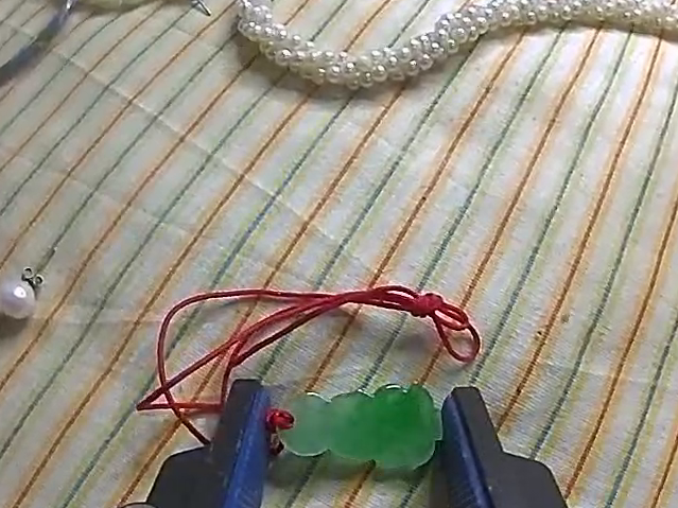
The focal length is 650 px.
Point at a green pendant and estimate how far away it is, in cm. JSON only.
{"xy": [369, 432], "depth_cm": 11.6}
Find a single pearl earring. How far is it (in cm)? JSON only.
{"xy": [16, 299], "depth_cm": 12.8}
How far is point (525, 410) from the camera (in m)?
0.124
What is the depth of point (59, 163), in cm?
14.8
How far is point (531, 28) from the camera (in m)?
0.172
